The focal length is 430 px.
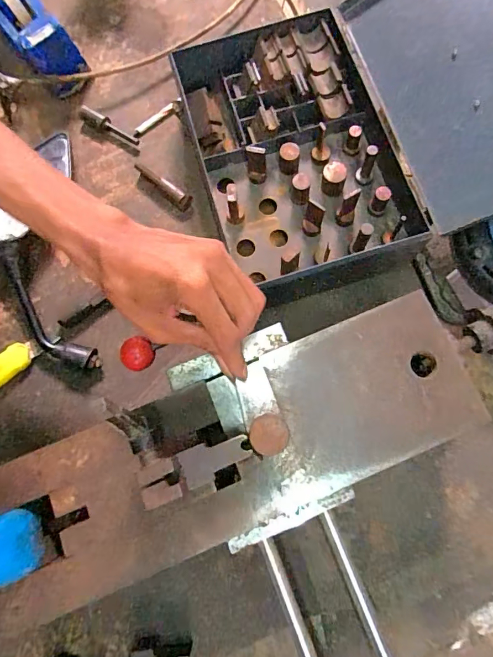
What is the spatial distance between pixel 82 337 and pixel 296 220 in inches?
10.37

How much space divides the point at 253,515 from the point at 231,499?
19 millimetres

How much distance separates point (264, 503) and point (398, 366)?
0.143m

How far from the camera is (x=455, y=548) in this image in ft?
1.368

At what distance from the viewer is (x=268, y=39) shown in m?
0.452

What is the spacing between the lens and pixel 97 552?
1.044ft

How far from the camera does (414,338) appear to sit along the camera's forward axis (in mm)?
335

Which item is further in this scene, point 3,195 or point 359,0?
point 359,0

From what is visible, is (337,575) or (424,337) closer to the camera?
(424,337)

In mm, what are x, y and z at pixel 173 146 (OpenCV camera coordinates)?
(-92, -233, 516)

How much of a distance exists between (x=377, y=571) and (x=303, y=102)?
0.475 m

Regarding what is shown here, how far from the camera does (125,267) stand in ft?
0.909

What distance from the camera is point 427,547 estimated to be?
1.374ft

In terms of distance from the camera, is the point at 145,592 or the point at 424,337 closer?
the point at 424,337

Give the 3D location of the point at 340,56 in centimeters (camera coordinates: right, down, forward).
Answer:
(10.3, -30.1, 43.9)

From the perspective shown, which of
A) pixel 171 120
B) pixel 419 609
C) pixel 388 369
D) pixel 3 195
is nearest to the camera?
pixel 3 195

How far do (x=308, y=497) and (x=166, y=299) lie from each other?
177 millimetres

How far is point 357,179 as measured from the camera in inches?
17.73

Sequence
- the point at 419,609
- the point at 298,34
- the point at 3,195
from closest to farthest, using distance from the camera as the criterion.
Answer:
the point at 3,195 < the point at 419,609 < the point at 298,34

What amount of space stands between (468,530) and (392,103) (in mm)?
428

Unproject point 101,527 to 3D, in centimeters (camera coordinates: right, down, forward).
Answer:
(-10.3, 13.8, 32.0)

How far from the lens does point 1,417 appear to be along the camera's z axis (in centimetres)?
46.1

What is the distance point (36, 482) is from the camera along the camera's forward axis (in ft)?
1.075
